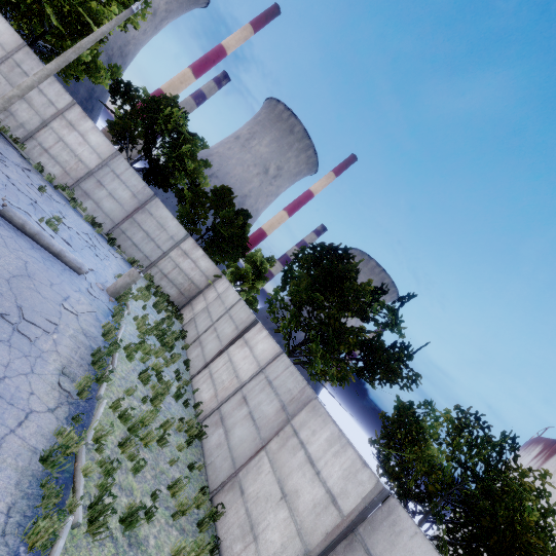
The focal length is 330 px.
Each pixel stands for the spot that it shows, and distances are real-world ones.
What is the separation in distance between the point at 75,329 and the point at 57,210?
28.9 ft

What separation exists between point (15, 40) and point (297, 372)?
20.0 metres

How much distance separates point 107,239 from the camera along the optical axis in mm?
18631

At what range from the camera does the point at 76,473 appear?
5.23 m

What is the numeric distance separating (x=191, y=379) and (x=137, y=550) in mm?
8314

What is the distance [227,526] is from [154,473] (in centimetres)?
207

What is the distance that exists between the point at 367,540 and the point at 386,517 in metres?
0.50

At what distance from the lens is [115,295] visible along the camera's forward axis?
1259cm

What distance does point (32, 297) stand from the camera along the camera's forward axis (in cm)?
802

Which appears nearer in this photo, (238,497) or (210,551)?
(210,551)

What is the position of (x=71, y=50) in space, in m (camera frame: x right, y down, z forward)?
(-9.40, -10.30, 15.24)

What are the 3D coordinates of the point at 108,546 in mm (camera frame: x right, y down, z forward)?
(-2573, 4075, 4829)

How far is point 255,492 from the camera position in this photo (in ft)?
24.4

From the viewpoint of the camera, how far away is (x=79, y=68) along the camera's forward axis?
751 inches

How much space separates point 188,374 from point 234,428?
15.9 feet

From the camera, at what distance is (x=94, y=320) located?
9.97 meters

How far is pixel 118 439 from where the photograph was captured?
22.5 ft

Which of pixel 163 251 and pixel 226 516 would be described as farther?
pixel 163 251

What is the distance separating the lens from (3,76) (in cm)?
1598

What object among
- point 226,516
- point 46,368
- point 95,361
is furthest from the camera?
point 95,361

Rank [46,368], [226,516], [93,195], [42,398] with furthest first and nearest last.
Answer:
1. [93,195]
2. [226,516]
3. [46,368]
4. [42,398]

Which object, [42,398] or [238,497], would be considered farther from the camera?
[238,497]

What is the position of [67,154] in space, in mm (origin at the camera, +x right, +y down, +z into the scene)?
(-11138, -6482, 17519)
